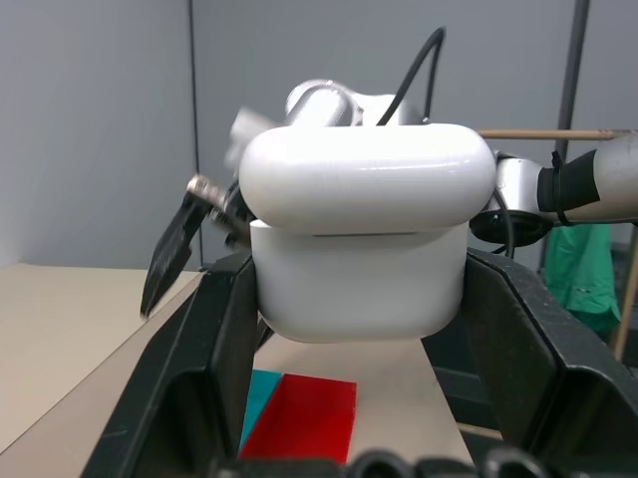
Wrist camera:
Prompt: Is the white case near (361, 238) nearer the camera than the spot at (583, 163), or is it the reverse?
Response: white case near (361, 238)

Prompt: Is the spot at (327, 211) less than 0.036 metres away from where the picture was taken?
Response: Nope.

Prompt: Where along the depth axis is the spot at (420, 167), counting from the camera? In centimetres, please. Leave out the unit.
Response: 7.2

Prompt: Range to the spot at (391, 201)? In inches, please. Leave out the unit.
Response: 2.9

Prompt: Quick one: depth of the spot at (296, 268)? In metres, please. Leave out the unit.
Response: 0.087

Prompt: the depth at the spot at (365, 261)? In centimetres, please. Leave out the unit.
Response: 8.6

